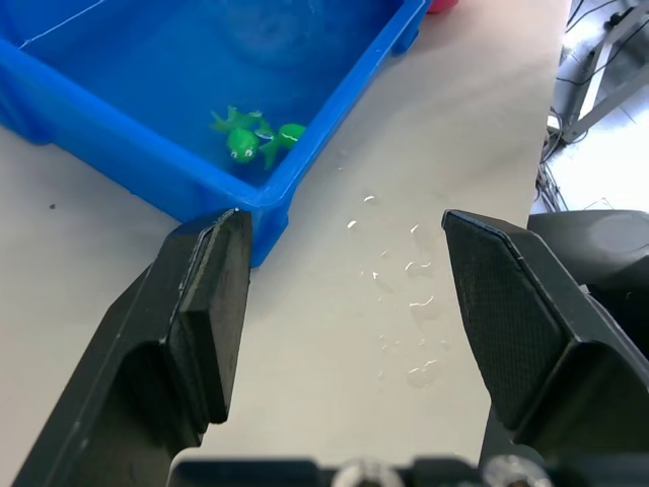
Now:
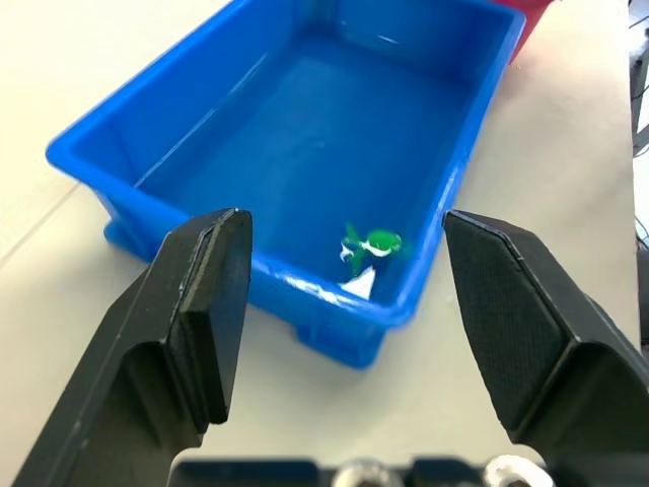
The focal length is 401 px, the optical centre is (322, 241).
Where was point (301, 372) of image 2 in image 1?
hidden
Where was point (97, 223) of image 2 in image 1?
out of view
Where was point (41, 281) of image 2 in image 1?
out of view
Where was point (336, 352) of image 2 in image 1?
hidden
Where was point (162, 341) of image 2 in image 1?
on the gripper
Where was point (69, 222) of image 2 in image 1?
out of view
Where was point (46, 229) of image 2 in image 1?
out of view
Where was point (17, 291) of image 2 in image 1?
out of view
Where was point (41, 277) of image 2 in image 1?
out of view
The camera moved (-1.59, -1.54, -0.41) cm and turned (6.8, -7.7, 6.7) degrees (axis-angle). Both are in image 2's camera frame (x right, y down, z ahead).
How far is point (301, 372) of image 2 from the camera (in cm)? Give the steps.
In image 1: hidden, so can't triangulate
Estimated depth ≈ 19.6 cm
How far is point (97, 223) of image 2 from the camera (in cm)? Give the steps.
In image 1: out of view, so can't triangulate
Estimated depth ≈ 22.8 cm
